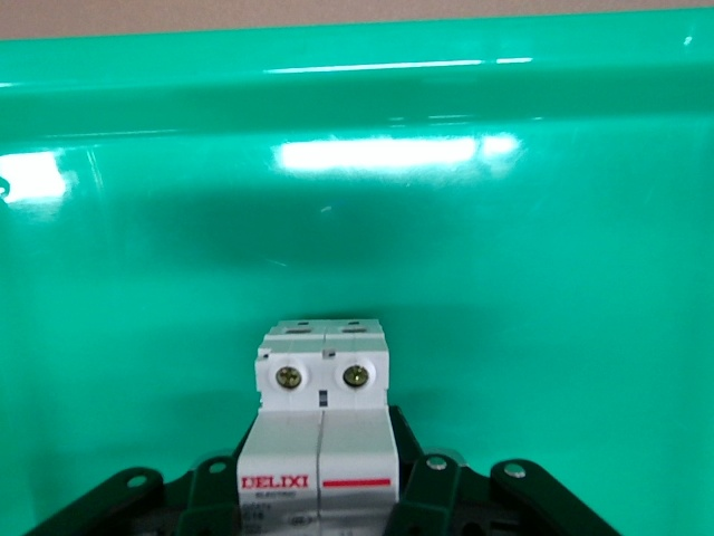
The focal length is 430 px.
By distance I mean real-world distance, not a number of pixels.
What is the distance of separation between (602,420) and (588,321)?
43 millimetres

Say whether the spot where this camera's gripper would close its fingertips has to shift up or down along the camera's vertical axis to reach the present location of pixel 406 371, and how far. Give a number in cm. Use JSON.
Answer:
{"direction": "up", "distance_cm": 2.0}

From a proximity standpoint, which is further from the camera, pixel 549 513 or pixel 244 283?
pixel 244 283

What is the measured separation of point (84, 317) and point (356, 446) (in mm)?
121

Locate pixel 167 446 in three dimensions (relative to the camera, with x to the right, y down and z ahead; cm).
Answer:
(-7.8, 7.1, 17.3)

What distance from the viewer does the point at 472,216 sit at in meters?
0.156

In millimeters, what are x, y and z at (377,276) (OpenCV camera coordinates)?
(7, 2, 161)

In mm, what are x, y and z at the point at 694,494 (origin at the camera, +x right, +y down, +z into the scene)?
(140, 94, 180)

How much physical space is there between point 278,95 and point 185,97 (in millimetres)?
28

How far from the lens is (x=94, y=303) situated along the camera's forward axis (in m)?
0.161

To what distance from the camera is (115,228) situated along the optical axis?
0.511 feet

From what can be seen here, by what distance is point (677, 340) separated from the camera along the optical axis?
167 mm

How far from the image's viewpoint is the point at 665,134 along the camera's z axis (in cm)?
15.1

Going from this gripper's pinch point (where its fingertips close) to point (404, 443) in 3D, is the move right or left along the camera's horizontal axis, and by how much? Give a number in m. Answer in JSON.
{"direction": "right", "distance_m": 0.024}

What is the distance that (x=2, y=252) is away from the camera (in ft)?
0.515

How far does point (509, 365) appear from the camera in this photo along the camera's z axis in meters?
0.168

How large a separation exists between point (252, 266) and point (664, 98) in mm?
150

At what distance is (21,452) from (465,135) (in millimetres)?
212

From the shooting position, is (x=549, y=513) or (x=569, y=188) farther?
(x=569, y=188)

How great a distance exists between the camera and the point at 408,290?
0.530 ft

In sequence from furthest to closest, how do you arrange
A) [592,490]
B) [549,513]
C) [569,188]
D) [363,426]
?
[592,490]
[569,188]
[363,426]
[549,513]

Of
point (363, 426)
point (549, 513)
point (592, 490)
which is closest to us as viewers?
point (549, 513)

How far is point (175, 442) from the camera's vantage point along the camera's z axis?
0.173 metres

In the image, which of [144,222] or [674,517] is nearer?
[144,222]

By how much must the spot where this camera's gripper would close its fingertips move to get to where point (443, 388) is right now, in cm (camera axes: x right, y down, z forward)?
(4.4, -1.3, 0.6)

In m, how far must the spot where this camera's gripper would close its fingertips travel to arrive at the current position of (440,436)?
0.045

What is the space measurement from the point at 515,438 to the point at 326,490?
103 millimetres
